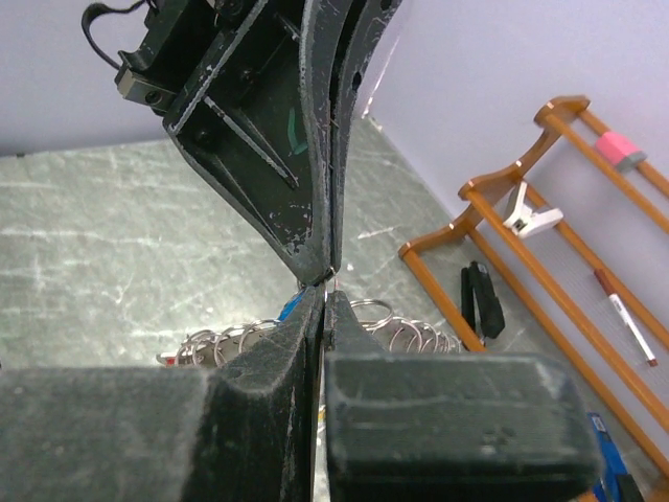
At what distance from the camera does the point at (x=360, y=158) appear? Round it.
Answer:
About 82 centimeters.
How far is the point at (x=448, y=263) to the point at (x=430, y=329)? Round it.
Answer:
About 16 centimeters.
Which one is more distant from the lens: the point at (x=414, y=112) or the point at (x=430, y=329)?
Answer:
The point at (x=414, y=112).
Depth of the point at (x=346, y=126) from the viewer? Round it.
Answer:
About 16 centimeters.
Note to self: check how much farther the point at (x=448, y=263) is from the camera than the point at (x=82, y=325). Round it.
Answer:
About 27 centimeters.
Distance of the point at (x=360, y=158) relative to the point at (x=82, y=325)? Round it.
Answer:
About 56 centimeters.
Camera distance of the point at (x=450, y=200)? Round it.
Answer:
About 82 centimeters.
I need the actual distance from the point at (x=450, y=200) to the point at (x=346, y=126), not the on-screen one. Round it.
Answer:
About 69 centimeters.
